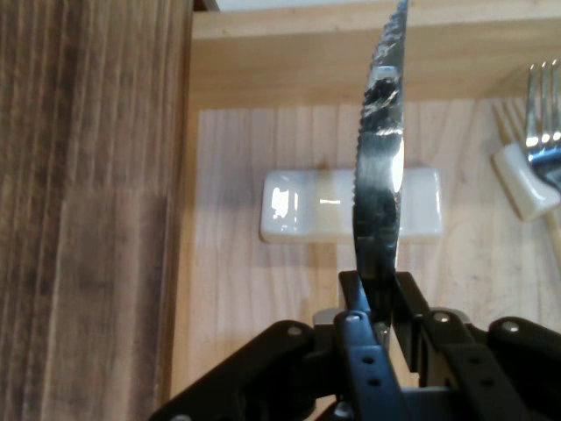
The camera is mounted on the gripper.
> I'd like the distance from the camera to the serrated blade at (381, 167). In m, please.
The depth is 0.157 meters.
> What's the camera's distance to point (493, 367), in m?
0.106 meters.
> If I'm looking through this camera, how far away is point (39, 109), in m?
0.248 meters.
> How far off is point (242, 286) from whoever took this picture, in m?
That's 0.328 meters.
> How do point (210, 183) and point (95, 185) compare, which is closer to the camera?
That's point (95, 185).
